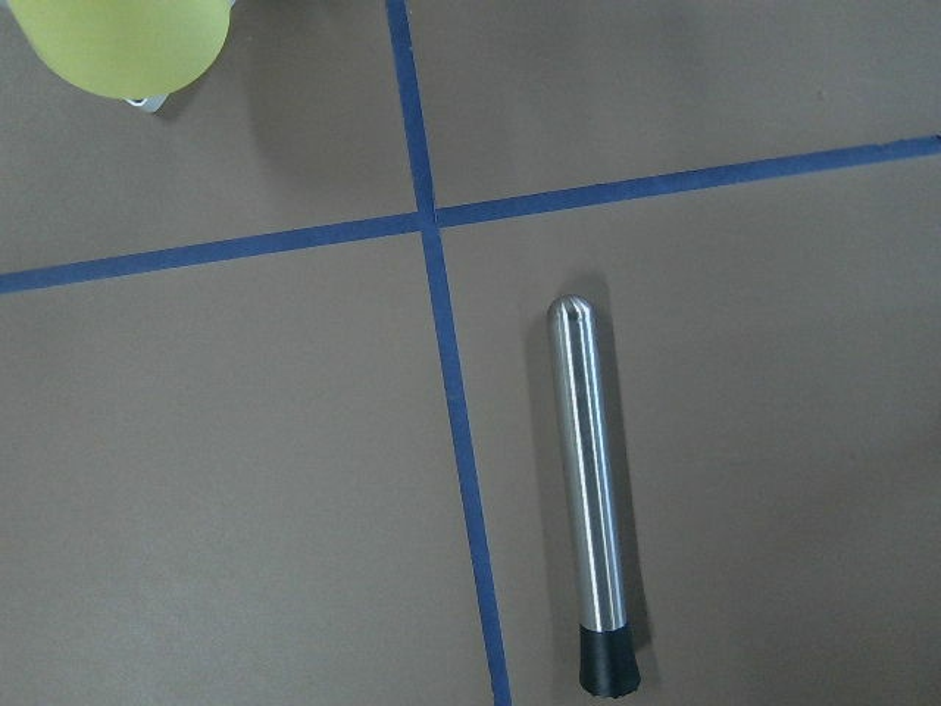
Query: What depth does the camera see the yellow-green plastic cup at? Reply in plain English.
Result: The camera is 9.4 inches from the yellow-green plastic cup.
